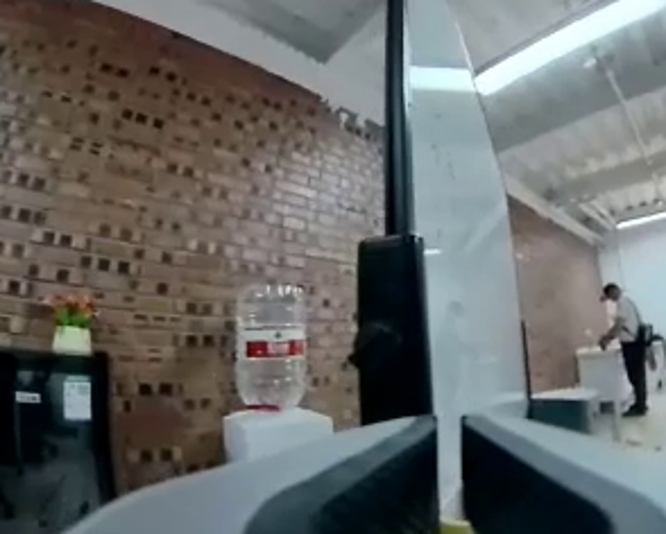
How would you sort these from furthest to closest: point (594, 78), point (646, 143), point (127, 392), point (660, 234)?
1. point (660, 234)
2. point (646, 143)
3. point (594, 78)
4. point (127, 392)

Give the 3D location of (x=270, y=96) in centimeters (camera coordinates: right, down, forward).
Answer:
(-31.4, -78.2, 151.4)

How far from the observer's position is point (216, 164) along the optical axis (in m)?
1.35

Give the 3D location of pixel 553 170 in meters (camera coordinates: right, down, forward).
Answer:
(1.982, -0.896, 2.604)

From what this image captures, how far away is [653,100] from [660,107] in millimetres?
135

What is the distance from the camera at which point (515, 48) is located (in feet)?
4.01

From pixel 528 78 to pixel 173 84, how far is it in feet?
6.44

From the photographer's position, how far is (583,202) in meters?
2.74

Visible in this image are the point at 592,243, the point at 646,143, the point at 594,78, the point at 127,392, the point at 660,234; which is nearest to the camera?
the point at 127,392

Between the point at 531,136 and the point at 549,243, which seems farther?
the point at 549,243

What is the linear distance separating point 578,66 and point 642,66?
44.0 centimetres

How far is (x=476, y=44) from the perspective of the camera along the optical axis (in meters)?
1.56

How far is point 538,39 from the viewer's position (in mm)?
1120

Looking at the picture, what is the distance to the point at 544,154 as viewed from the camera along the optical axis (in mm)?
2410

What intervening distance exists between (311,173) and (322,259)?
15.97 inches

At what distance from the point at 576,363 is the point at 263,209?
2958 millimetres

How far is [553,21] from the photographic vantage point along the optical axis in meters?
1.28

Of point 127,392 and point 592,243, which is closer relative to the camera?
point 127,392

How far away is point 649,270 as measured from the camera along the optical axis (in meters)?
2.84

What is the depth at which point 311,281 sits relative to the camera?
4.913 feet

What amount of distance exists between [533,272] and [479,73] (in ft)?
5.68

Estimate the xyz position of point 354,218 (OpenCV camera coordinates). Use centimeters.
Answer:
(10.1, -23.9, 167.1)

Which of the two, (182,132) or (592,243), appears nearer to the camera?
(182,132)
